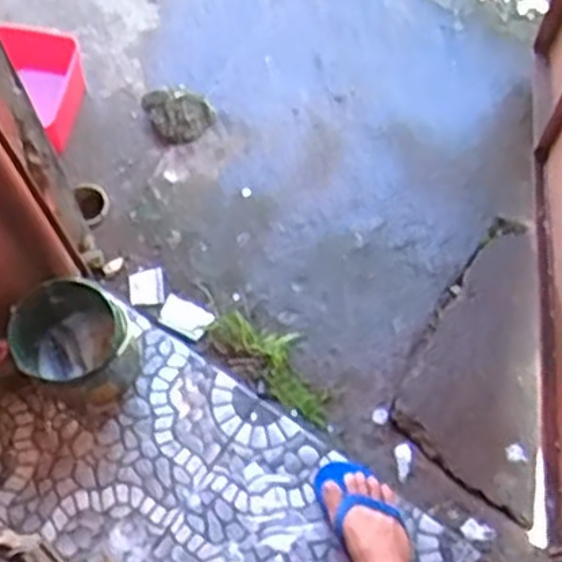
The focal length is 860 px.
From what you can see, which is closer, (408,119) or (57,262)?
(57,262)

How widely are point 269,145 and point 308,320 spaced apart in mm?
382

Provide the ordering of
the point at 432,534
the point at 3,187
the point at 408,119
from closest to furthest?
1. the point at 3,187
2. the point at 432,534
3. the point at 408,119

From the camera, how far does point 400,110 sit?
1.74 m

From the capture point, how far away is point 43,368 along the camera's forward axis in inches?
56.61

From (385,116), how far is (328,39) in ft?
0.74

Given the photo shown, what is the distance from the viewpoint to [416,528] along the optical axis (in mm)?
1389

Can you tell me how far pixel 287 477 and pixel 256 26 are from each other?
0.97 m

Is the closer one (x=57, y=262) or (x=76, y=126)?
(x=57, y=262)

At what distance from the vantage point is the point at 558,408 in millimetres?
1395

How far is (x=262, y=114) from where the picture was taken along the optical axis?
5.730 ft

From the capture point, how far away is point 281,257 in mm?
1616

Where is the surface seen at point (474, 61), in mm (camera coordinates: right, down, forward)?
(399, -452, 1760)

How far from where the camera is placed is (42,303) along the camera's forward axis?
139.1 centimetres

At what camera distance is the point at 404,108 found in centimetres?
174.2

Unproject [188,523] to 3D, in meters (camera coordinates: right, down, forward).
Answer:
(-0.151, 0.393, 1.401)

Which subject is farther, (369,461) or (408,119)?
(408,119)

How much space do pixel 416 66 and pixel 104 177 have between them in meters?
0.68

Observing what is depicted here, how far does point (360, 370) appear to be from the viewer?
4.987 feet

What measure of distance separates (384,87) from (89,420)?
0.90 m

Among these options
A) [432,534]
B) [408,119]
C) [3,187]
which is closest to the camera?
[3,187]

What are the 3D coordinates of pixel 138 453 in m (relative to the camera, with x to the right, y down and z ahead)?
(-0.239, 0.288, 1.437)

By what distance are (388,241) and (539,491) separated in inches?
20.35
